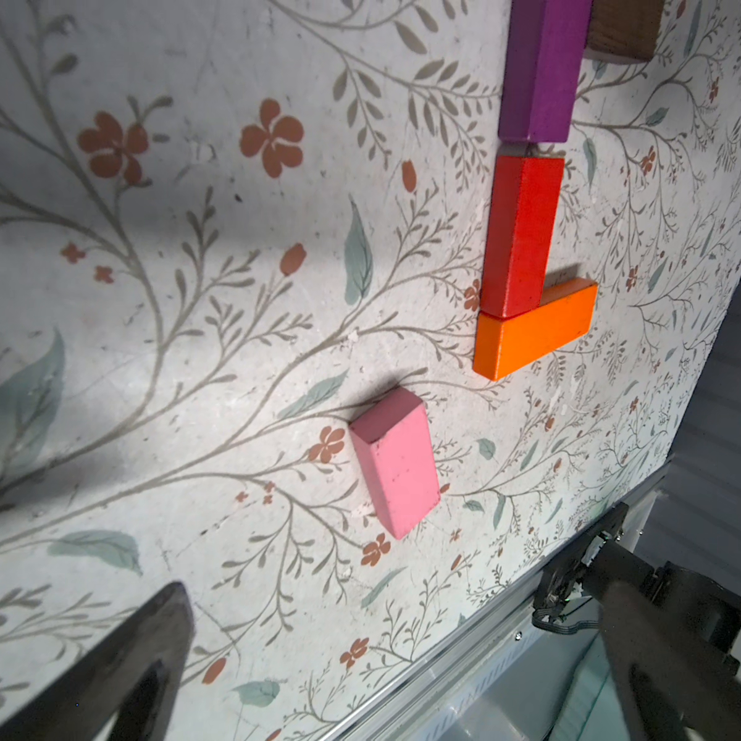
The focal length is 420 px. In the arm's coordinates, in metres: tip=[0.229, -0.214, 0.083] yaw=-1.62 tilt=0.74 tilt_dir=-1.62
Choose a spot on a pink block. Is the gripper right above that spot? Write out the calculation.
Pink block: at (390, 430)
Spot straight below the gripper: (265, 462)
Error right in the image: about 0.041 m
Error up in the image: about 0.001 m
Image right, in the arm's axes = (cos(yaw), sin(yaw)) = (cos(-1.62), sin(-1.62)) = (-0.049, -0.999)
Image up, in the arm's axes = (-sin(yaw), cos(yaw)) = (0.999, -0.049)
Move = error right * image right + error up * image up = 0.041 * (-0.049, -0.999) + 0.001 * (0.999, -0.049) = (-0.001, -0.041) m
Goal = tip + move = (0.229, -0.214) + (-0.001, -0.041) = (0.228, -0.255) m
Distance to move = sqrt((-0.001)^2 + (-0.041)^2) = 0.041 m
Lined up (within 0.02 m)? 0.041 >= 0.02, so no
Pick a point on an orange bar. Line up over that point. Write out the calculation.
Orange bar: at (514, 341)
Spot straight below the gripper: (265, 462)
Error right in the image: about 0.116 m
Error up in the image: about 0.013 m
Image right, in the arm's axes = (cos(yaw), sin(yaw)) = (cos(-1.62), sin(-1.62)) = (-0.049, -0.999)
Image up, in the arm's axes = (-sin(yaw), cos(yaw)) = (0.999, -0.049)
Move = error right * image right + error up * image up = 0.116 * (-0.049, -0.999) + 0.013 * (0.999, -0.049) = (0.007, -0.117) m
Goal = tip + move = (0.229, -0.214) + (0.007, -0.117) = (0.236, -0.331) m
Distance to move = sqrt(0.007^2 + (-0.117)^2) = 0.117 m
Lined up already (within 0.02 m)? 0.117 >= 0.02, so no
